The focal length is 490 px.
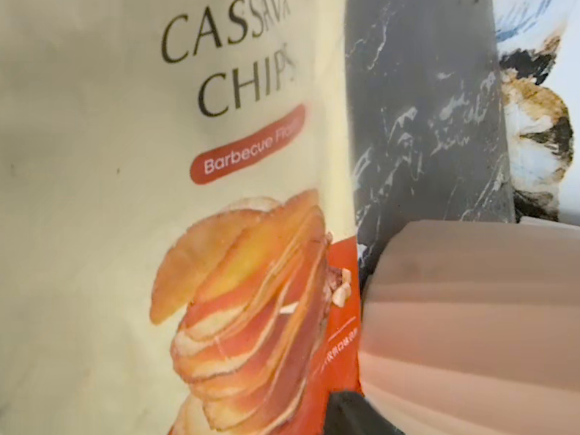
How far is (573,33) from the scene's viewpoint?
40.6cm

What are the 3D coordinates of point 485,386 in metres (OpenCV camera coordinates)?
(0.076, 0.063, 0.248)

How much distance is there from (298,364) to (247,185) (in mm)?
80

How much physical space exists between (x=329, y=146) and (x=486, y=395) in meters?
0.119

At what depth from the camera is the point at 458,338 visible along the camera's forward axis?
0.840 ft

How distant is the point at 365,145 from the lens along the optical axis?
0.907ft

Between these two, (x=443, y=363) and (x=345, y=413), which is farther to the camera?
(x=443, y=363)

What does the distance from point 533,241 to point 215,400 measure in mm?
176

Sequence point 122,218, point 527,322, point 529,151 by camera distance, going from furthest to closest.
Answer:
point 529,151, point 527,322, point 122,218

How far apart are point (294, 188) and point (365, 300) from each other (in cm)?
12.5

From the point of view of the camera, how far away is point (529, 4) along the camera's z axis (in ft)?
1.326

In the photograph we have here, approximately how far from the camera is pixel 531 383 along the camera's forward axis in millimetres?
237

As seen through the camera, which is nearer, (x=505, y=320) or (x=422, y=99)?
(x=505, y=320)

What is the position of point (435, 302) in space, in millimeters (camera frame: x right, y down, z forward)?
(63, 35, 266)

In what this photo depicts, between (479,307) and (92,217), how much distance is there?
7.52 inches

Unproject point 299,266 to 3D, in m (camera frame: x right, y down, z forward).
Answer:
(0.001, 0.016, 0.191)

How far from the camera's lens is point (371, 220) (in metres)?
0.295

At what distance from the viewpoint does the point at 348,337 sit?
0.878ft

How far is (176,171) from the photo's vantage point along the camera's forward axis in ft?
0.439

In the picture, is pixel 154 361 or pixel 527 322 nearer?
pixel 154 361

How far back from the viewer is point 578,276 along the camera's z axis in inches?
9.70

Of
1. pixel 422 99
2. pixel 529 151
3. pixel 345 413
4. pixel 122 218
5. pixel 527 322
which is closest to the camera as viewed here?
pixel 345 413

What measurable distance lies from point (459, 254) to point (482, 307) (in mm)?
32
